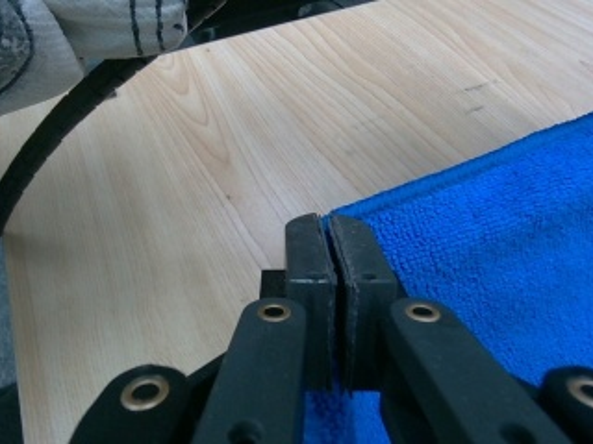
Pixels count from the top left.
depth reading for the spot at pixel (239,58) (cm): 31.8
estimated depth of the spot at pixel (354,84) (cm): 29.7
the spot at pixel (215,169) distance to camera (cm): 24.2
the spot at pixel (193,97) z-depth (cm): 28.6
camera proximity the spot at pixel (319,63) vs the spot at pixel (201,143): spot at pixel (201,143)
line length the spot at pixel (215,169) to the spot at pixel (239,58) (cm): 12.5
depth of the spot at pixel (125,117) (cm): 27.1
